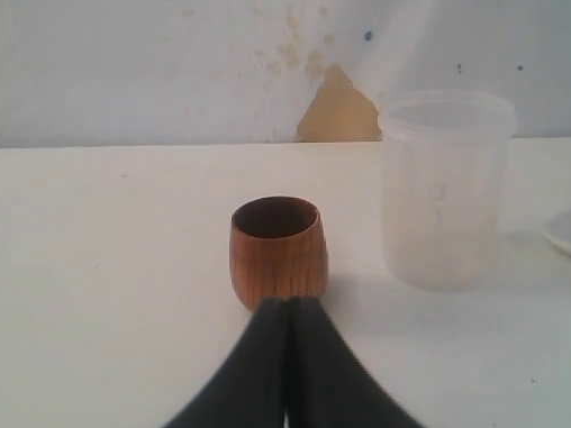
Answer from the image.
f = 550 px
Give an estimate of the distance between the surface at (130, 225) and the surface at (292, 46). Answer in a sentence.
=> The distance from the surface at (130, 225) to the surface at (292, 46) is 31.9 centimeters.
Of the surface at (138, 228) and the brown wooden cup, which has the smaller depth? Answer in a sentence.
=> Between the surface at (138, 228) and the brown wooden cup, the one that comes first in depth is the brown wooden cup.
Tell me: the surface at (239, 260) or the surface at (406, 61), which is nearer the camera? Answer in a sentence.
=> Of the surface at (239, 260) and the surface at (406, 61), the camera is closer to the surface at (239, 260).
